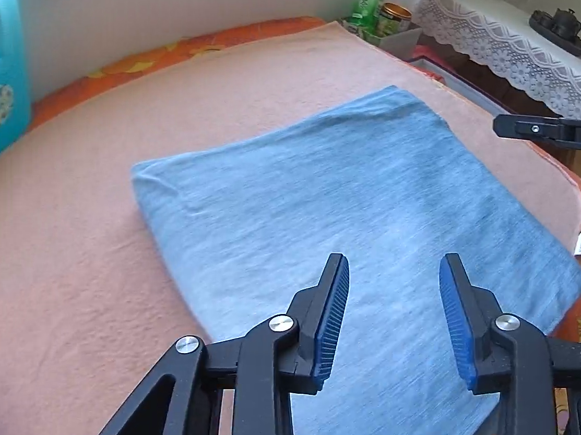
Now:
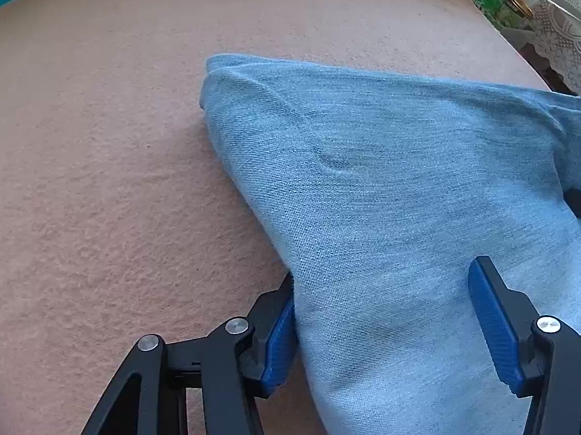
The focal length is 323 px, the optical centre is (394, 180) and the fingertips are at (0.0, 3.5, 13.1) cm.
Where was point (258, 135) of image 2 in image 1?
[160, 209]
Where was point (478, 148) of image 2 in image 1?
[303, 169]
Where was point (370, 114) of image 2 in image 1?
[216, 173]
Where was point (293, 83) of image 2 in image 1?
[171, 172]
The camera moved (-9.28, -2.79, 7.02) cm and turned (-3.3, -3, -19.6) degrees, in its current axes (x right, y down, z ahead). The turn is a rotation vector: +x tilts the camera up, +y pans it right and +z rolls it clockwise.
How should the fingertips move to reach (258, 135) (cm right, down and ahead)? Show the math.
Same point in image 1: (160, 209)
Lens distortion: too large to triangulate
Depth by eye ≈ 11.3 cm
Right of the camera ≈ -5.1 cm
Down from the camera ≈ -1.7 cm
Offset = (right, down, depth) − fingertips = (-5.1, -1.7, 11.3) − (0.0, 3.5, 13.1) = (-5.1, -5.2, -1.8) cm
Between the fingers? no
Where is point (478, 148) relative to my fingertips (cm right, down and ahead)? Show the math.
Same point in image 1: (303, 169)
Lens distortion: small
Corrected for the turn = (303, 169) rotated by (3.3, 3, 19.6) degrees = (332, 124)
Shift in x = 332 − 478 = -146 px
Pixels from centre = 332 − 394 = -62 px
Depth = (focal length × move right − pixels from centre × move ahead) / shift = (323 × (-9.28) − (-62) × 7.02) / (-146) = (-2997.44 − (-435.24)) / (-146) = -2562.2 / (-146) = 17.5 cm
Right of the camera ≈ 4.7 cm
Down from the camera ≈ -1.8 cm
Offset = (right, down, depth) − fingertips = (4.7, -1.8, 17.5) − (0.0, 3.5, 13.1) = (4.7, -5.3, 4.4) cm
Between the fingers? no
